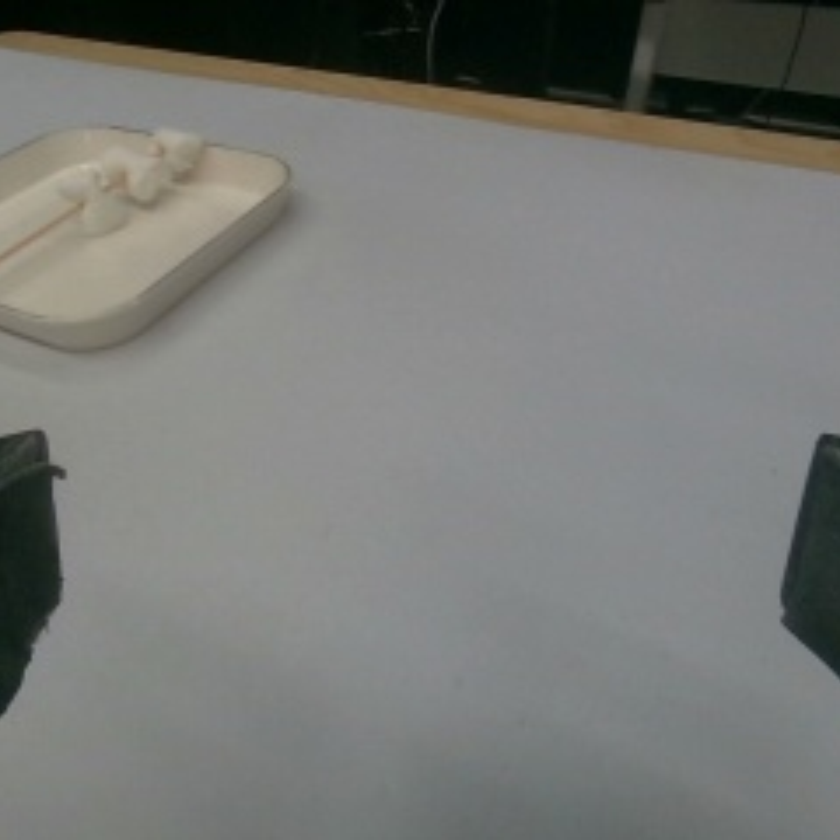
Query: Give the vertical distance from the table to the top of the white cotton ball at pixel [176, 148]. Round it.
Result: 2 cm
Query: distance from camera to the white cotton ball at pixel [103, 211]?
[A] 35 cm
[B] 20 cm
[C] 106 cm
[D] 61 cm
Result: A
